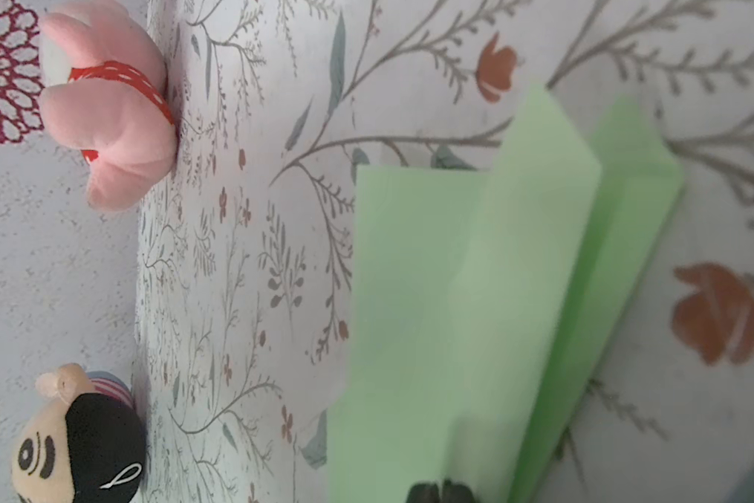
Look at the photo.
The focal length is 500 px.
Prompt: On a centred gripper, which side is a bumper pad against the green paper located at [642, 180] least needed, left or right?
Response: left

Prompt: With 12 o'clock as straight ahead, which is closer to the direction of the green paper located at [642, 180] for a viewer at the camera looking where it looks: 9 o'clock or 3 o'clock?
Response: 3 o'clock

